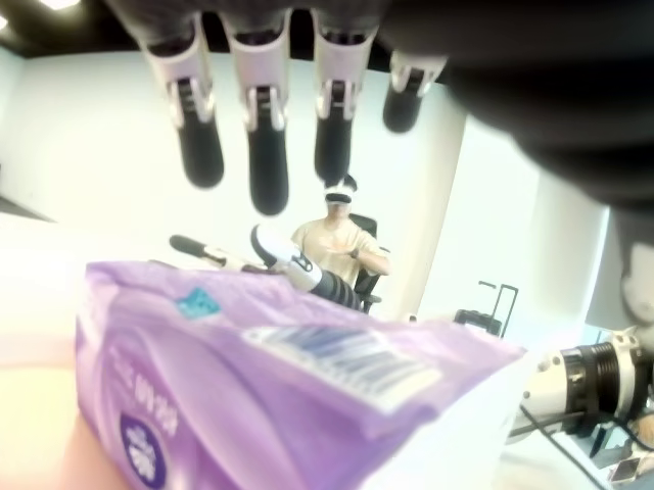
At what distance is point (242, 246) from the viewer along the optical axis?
367.6cm

